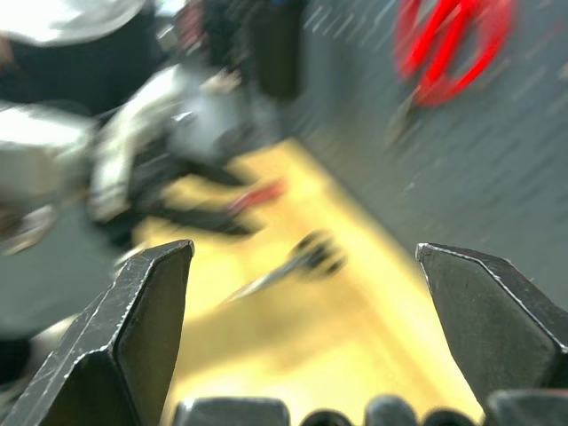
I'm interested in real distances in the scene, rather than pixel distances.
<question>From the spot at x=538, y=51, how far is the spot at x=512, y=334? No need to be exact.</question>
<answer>~8 inches</answer>
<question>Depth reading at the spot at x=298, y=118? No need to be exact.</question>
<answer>~23 inches</answer>
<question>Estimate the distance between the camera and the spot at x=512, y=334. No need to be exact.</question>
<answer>~3 inches</answer>
